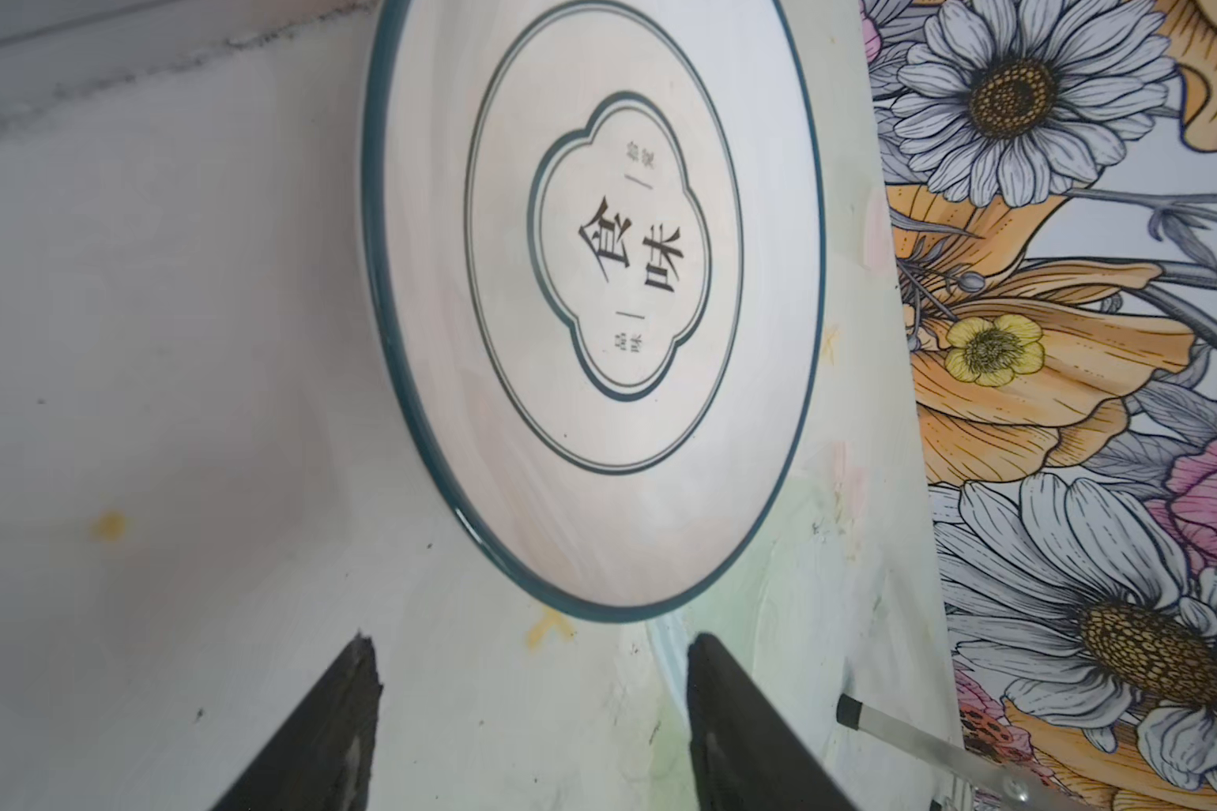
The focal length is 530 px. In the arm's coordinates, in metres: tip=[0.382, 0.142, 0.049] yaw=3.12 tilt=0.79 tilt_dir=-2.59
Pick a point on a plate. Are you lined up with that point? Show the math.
Plate: at (593, 212)
Spot straight below the gripper: (427, 586)
Gap right in the picture: about 0.057 m
Gap up in the picture: about 0.089 m
Picture right, in the arm's axes = (cos(yaw), sin(yaw)) = (cos(3.12), sin(3.12)) = (-1.000, 0.022)
Picture up, in the arm's axes = (-sin(yaw), cos(yaw)) = (-0.022, -1.000)
Move = gap right * picture right + gap up * picture up = 0.057 * (-1.000, 0.022) + 0.089 * (-0.022, -1.000) = (-0.059, -0.088) m
Target = tip + move = (0.382, 0.142) + (-0.059, -0.088) = (0.323, 0.054) m
Length of the move = sqrt((-0.059)^2 + (-0.088)^2) = 0.106 m
Lined up (within 0.02 m)? 0.106 >= 0.02, so no
